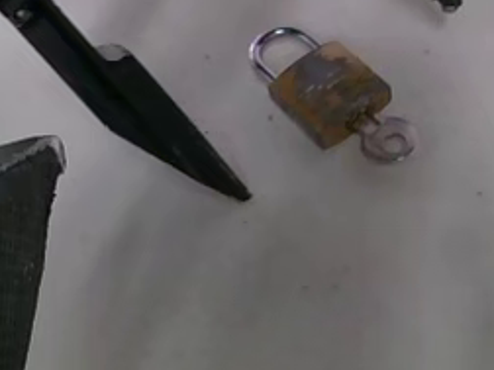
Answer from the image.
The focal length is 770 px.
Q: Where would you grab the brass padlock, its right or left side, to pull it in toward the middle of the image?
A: left
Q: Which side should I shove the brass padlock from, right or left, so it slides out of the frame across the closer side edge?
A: left
